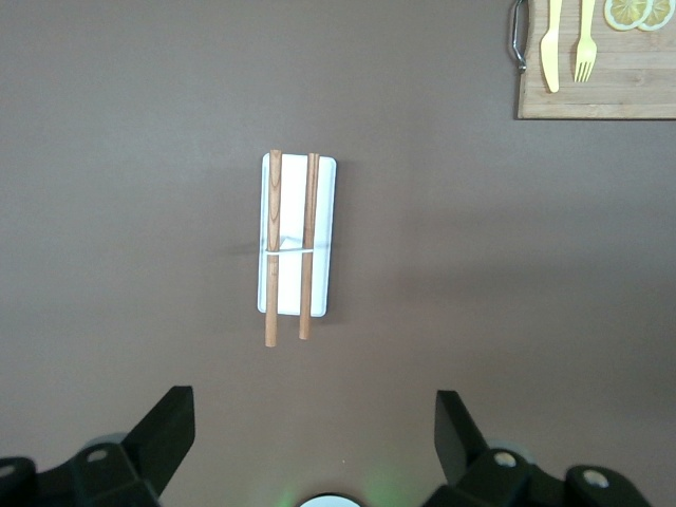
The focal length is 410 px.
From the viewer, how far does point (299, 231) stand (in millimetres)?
605

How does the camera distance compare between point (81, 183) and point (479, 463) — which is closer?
point (479, 463)

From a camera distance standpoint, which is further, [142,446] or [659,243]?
[659,243]

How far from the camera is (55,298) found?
629 millimetres

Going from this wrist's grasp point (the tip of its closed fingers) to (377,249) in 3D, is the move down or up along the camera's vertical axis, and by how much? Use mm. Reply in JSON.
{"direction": "up", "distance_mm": 75}

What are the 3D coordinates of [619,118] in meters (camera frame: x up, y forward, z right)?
(0.199, 0.579, 0.397)

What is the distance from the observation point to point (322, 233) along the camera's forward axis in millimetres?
603

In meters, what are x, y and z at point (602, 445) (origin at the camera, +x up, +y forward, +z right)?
(-0.316, 0.685, 0.441)

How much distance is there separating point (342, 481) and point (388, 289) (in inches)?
13.61

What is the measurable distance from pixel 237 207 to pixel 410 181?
258mm

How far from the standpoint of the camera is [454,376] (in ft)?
2.163

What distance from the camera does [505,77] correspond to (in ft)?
1.879

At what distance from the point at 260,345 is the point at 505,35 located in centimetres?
57.8

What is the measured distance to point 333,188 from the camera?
0.594 metres

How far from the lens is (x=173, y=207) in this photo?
0.603 m

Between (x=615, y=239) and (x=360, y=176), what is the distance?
1.312ft

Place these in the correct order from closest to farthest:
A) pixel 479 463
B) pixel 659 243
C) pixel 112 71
pixel 479 463
pixel 112 71
pixel 659 243

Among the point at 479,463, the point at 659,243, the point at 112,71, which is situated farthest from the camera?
the point at 659,243

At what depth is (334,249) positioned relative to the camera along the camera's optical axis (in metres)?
0.618

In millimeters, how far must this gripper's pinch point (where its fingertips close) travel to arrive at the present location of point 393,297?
478

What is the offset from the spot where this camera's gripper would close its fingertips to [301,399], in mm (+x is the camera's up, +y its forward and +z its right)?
(-169, 502, -54)

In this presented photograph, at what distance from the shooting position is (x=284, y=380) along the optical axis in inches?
25.97

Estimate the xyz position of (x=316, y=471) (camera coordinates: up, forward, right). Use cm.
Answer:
(-36.3, 69.2, -4.2)

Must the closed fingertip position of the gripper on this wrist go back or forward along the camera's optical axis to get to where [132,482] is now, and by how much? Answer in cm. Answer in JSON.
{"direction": "back", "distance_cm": 6.9}

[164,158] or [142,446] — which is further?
[164,158]

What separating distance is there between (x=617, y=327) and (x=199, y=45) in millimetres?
758

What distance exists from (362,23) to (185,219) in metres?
0.374
